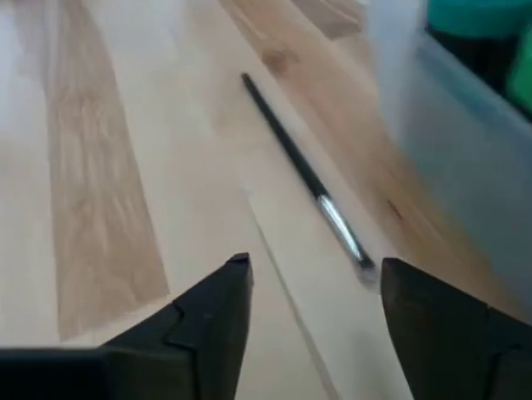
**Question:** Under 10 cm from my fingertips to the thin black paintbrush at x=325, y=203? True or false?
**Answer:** true

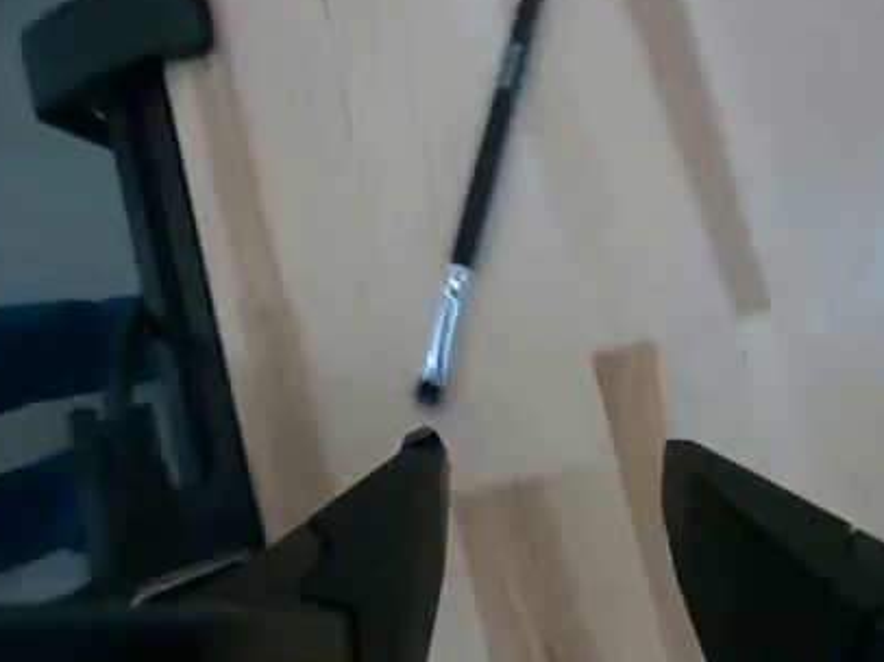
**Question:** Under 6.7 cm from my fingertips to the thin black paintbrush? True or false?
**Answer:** false

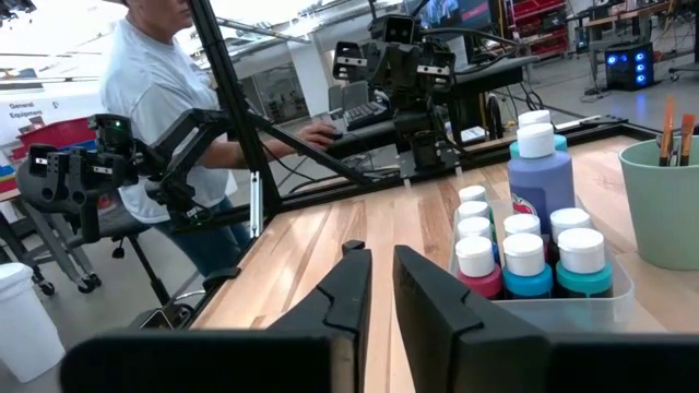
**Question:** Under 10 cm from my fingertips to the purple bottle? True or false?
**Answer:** false

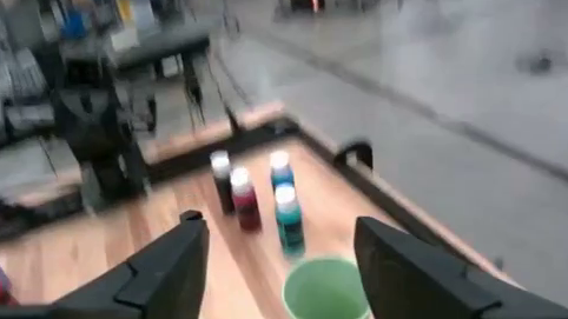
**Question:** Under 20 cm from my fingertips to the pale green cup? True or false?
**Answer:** false

